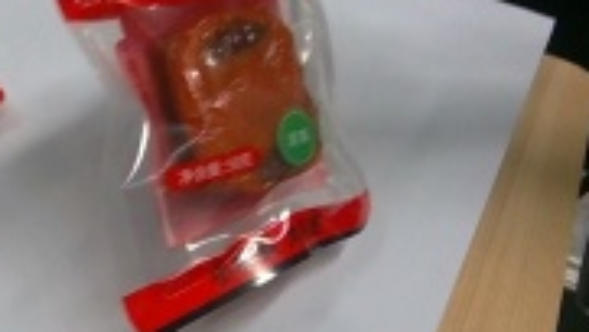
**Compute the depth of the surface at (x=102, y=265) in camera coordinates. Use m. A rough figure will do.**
0.24 meters.

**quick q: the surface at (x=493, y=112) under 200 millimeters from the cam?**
No.

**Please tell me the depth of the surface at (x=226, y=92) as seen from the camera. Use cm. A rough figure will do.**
21 centimeters.

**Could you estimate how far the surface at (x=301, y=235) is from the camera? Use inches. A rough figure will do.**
9 inches.

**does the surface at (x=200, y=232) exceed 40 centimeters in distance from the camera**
No.

